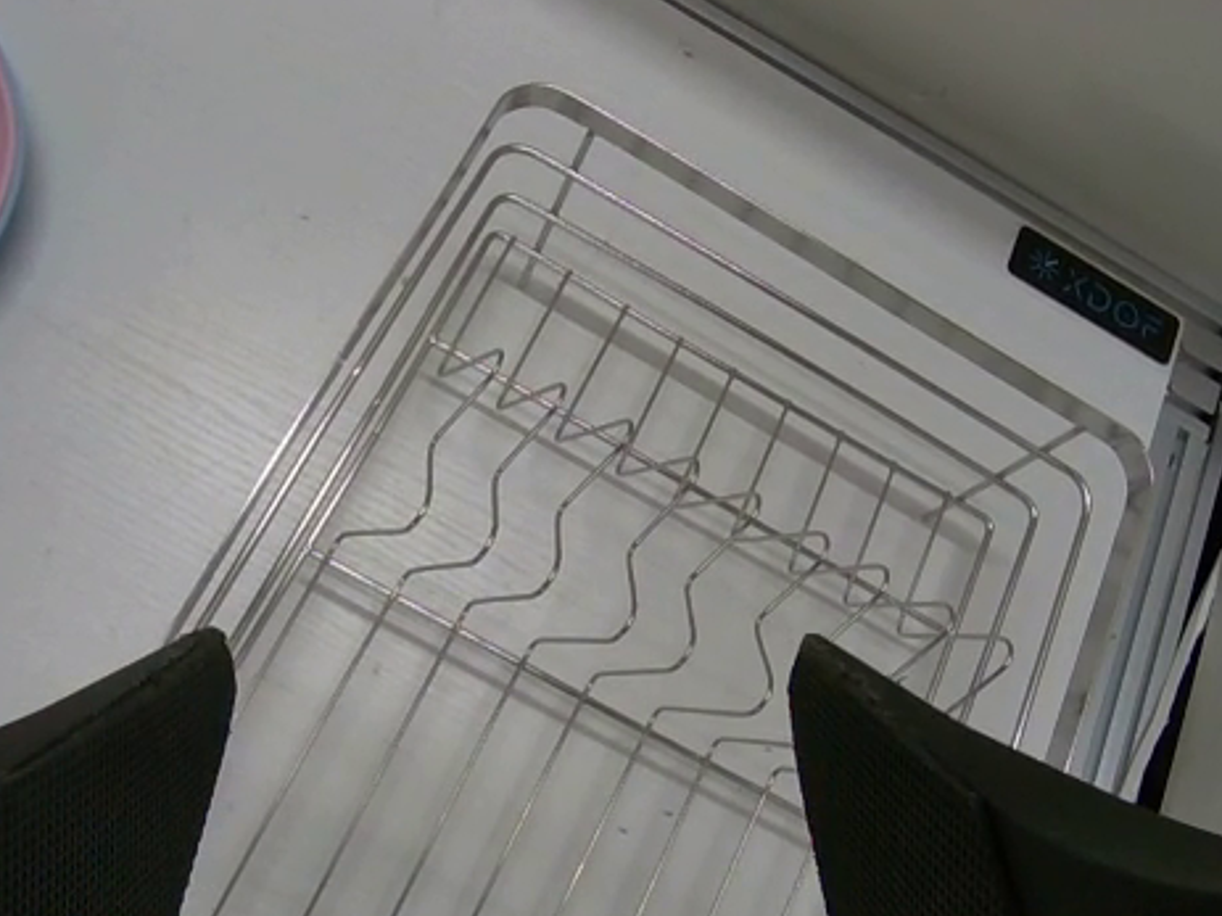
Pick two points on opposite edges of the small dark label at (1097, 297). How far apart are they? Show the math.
Real size ≈ 10.9 cm
Edges: (1015, 247), (1175, 345)
Size in pixels = sqrt((1175 - 1015)^2 + (345 - 247)^2) = 188 px
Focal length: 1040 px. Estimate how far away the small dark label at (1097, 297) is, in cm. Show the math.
Depth = focal length * real size / size in pixels = 1040 * 10.9 / 188 = 60.3 cm
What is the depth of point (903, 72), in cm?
54.9
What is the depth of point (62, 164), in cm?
45.2
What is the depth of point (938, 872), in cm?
9.3
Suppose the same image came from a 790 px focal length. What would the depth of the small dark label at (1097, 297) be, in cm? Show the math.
Depth = focal length * real size / size in pixels = 790 * 10.9 / 188 = 45.8 cm
